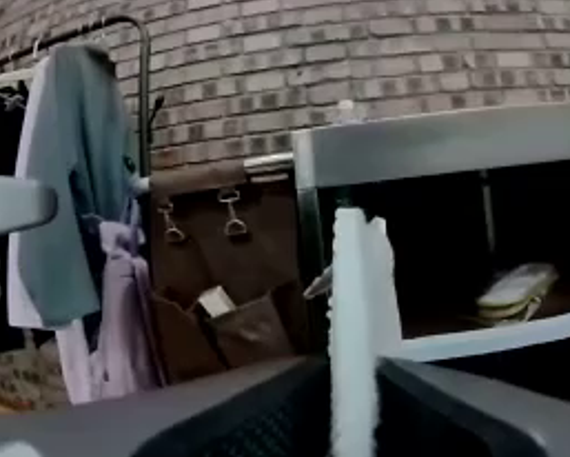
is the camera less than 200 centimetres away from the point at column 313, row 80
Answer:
Yes.
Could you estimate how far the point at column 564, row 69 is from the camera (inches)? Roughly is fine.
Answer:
28 inches.
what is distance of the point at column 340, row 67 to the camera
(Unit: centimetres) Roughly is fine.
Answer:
85 centimetres.
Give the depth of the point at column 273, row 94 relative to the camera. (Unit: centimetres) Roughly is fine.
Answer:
89 centimetres.
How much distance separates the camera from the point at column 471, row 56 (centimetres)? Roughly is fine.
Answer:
76 centimetres.
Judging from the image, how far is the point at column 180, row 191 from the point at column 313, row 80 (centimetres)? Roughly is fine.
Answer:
57 centimetres.
